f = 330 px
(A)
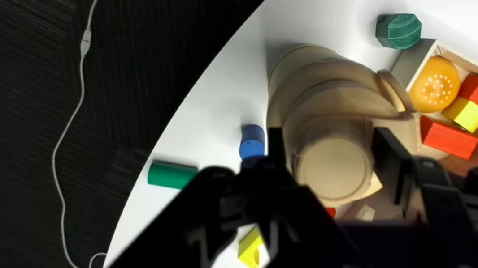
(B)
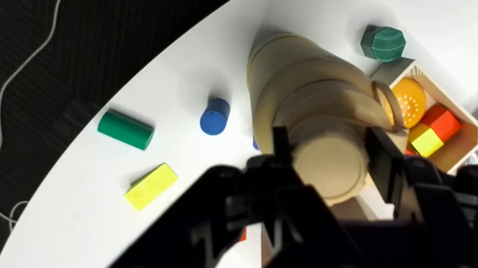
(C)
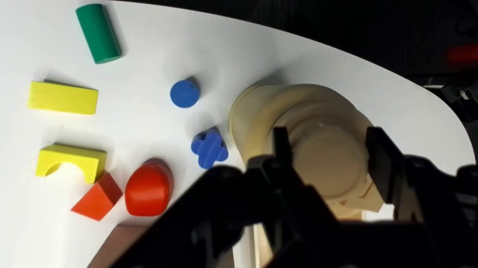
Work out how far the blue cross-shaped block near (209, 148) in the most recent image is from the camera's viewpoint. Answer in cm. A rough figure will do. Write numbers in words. thirty-seven centimetres
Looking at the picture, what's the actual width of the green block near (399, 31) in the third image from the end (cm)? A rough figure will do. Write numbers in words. five centimetres
